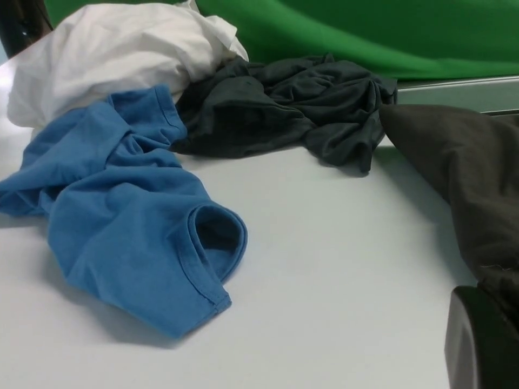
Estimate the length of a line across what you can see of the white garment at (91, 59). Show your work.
True span ≈ 23.6 cm
Edge pixels: (13, 80), (231, 24)
Span in the image = √((231 − 13)² + (80 − 24)²) = 225 px
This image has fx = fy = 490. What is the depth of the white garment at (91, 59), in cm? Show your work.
Depth = focal length × true span ÷ span in the image = 490 × 23.6 ÷ 225 = 51.4 cm
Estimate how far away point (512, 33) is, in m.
0.605
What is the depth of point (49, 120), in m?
0.487
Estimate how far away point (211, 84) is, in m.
0.529
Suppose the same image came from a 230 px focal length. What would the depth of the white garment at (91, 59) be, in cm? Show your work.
Depth = focal length × true span ÷ span in the image = 230 × 23.6 ÷ 225 = 24.1 cm
